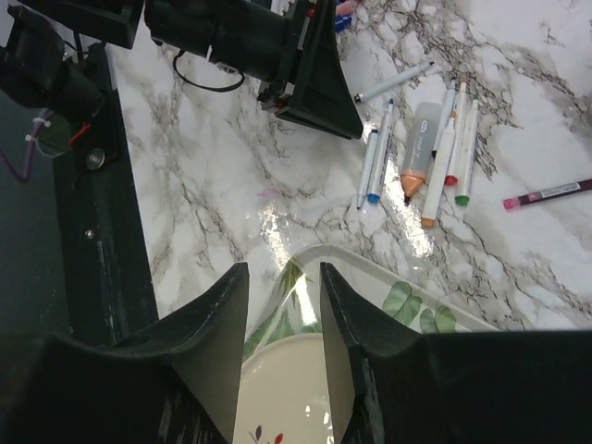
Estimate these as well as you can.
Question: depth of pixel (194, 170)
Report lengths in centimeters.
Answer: 43.8 centimeters

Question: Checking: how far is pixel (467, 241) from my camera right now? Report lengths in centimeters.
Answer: 33.2 centimeters

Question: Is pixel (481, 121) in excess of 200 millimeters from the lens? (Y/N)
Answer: Y

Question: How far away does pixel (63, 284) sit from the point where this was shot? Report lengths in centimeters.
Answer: 45.8 centimeters

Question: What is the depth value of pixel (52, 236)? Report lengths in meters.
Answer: 0.480 meters

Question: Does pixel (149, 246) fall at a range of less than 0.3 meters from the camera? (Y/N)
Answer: N

